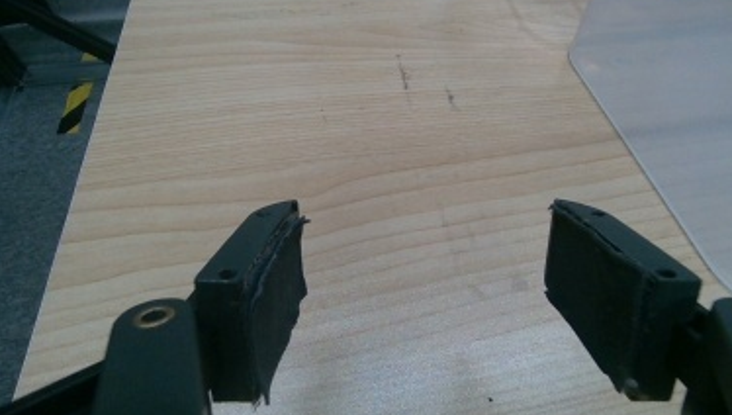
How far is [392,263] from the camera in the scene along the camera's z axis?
0.163m

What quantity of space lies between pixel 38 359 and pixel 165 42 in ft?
0.589

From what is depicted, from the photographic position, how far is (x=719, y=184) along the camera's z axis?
16.2cm

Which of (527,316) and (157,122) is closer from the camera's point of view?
(527,316)

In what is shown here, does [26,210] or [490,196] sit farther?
[26,210]

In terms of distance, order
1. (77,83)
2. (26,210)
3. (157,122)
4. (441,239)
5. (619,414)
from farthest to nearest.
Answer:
(77,83) > (26,210) > (157,122) > (441,239) > (619,414)

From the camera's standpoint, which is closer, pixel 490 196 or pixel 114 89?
pixel 490 196

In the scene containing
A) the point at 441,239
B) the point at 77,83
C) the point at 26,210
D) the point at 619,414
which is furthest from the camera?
the point at 77,83

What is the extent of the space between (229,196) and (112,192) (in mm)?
50

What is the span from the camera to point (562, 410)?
131 mm

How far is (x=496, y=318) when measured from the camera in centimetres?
15.0

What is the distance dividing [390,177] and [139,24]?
0.190m

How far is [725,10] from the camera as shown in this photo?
0.483 ft

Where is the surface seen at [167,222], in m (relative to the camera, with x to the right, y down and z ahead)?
(-0.081, 0.006, 0.176)

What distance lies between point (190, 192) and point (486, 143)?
0.442 feet

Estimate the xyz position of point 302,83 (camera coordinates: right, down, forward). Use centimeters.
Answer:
(-3.3, -6.6, 22.6)

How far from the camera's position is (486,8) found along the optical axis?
0.876 ft

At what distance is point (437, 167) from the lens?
19.1cm

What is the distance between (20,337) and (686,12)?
1.006 metres

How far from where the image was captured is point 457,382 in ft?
0.450

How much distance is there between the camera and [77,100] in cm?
111.7

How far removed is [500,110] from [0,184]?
116.9cm

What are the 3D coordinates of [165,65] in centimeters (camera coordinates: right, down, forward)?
(-11.0, -7.8, 23.6)
